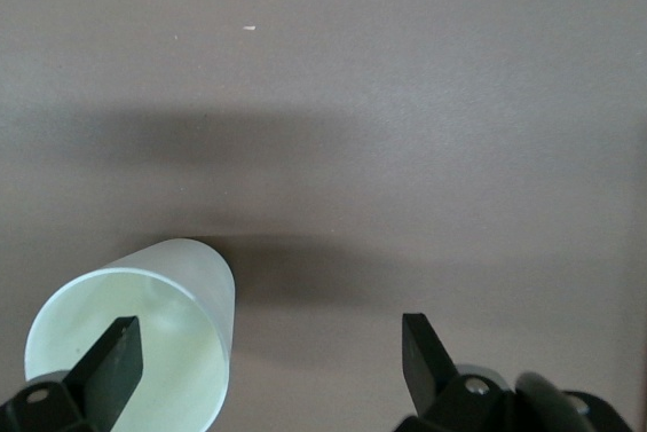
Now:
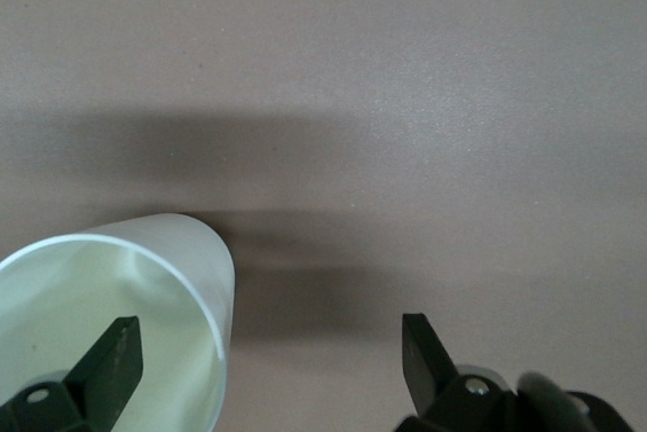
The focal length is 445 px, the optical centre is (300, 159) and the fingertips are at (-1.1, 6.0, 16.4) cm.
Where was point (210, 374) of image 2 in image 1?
[211, 375]
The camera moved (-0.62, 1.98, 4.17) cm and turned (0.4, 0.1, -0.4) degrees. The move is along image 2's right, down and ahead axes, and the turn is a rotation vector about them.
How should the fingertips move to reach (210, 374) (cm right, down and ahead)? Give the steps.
Same point in image 1: (211, 375)
Lens distortion: small
Corrected for the turn = (211, 375) rotated by (-0.4, -0.1, 0.4) degrees = (208, 378)
Parallax in y = 378 − 374 = 4 px, too small to triangulate
Depth by eye ≈ 15.0 cm
Right of the camera = (x − centre x) × depth ÷ focal length = (210 − 300) × 15.0 ÷ 445 = -3.0 cm
Down from the camera = (y − centre y) × depth ÷ focal length = (374 − 159) × 15.0 ÷ 445 = 7.2 cm
Offset = (right, down, depth) − fingertips = (-3.0, 7.2, 15.0) − (-1.1, 6.0, 16.4) = (-1.9, 1.2, -1.4) cm
Between the fingers? maybe
